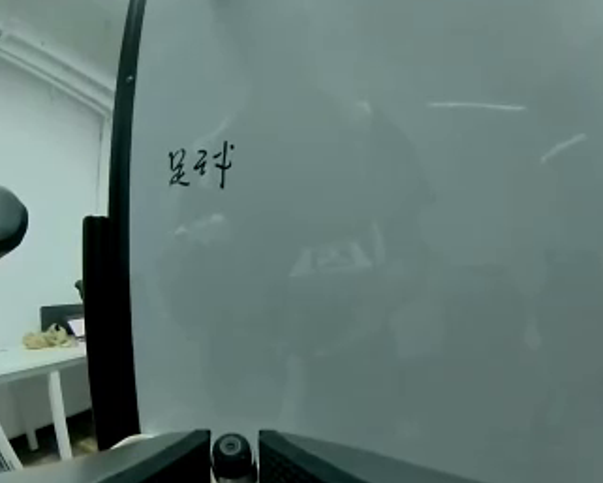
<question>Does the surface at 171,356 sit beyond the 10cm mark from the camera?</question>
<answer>yes</answer>
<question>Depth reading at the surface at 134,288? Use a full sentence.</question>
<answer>The surface at 134,288 appears at a camera distance of 16.9cm.</answer>
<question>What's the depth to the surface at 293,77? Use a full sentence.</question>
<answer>Seen from the camera, the surface at 293,77 lies at a depth of 16.8cm.</answer>
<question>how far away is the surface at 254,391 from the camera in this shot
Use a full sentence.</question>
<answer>The range from the camera to the surface at 254,391 is 14.8cm.</answer>
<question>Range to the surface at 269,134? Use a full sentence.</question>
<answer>In this image, the depth of the surface at 269,134 is roughly 16.6cm.</answer>
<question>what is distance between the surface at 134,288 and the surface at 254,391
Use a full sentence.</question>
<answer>The distance from the surface at 134,288 to the surface at 254,391 is 10.8cm.</answer>
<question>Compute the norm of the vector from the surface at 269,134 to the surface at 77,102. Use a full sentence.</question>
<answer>The distance separating the surface at 269,134 and the surface at 77,102 is roughly 293.7cm.</answer>
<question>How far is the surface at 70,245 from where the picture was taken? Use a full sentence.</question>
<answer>As far as I can tell, the surface at 70,245 is 182.6cm from the camera.</answer>
